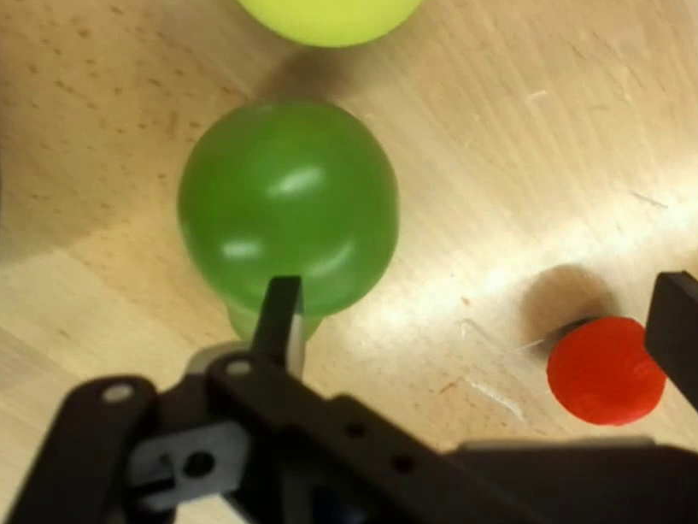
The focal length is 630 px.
- the small red fruit located at column 602, row 371 depth (from camera): 23.3 cm
- camera depth of the surface at column 671, row 285: 14.4 cm
- the surface at column 537, row 158-the green pear located at column 286, row 202 closer to camera: The green pear located at column 286, row 202
- the small red fruit located at column 602, row 371 / the green pear located at column 286, row 202 distance: 14.5 cm
- camera-to-surface at column 534, row 106 distance: 21.5 cm
- the surface at column 419, row 243–the surface at column 534, row 106 distance: 6.4 cm
